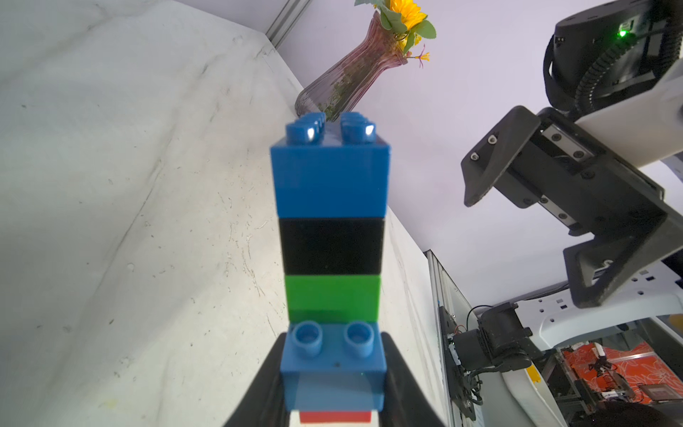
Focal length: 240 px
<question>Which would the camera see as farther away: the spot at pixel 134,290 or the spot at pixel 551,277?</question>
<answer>the spot at pixel 551,277</answer>
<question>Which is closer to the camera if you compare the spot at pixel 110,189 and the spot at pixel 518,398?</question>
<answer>the spot at pixel 110,189</answer>
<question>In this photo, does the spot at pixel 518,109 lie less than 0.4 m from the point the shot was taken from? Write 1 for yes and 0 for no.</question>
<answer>1</answer>
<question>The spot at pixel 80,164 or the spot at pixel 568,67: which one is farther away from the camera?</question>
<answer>the spot at pixel 568,67</answer>
